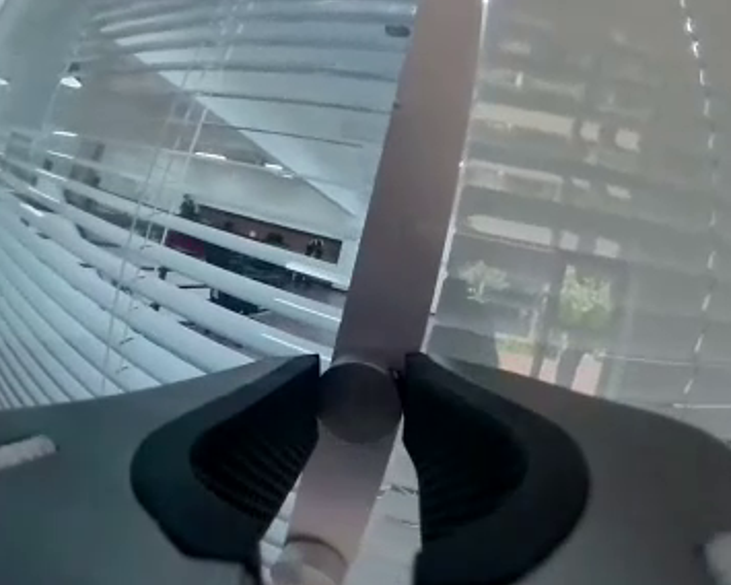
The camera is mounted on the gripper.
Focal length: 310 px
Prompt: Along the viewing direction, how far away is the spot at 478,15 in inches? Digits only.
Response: 3.6

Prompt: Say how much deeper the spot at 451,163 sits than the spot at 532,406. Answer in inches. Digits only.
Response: 1.5

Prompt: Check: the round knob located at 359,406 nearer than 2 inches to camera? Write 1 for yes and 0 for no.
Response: 0

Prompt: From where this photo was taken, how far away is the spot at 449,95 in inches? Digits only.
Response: 4.1

